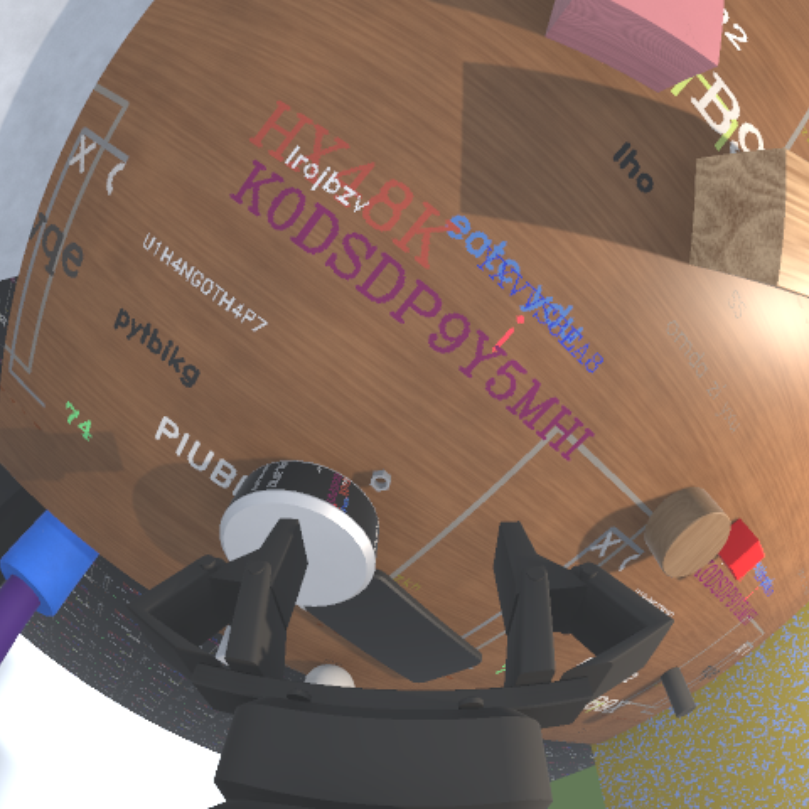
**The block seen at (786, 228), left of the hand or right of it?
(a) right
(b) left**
(a)

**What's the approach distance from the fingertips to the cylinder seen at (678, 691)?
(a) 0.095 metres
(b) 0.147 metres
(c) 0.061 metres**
(c)

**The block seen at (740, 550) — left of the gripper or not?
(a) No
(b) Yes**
(a)

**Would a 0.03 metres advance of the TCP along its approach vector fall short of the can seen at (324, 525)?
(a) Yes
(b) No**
(a)

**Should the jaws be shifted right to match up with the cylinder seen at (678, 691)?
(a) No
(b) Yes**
(b)

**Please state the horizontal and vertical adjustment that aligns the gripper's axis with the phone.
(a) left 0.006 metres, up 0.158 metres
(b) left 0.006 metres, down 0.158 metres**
(b)

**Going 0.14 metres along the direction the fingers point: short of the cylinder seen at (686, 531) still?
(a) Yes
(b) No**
(b)

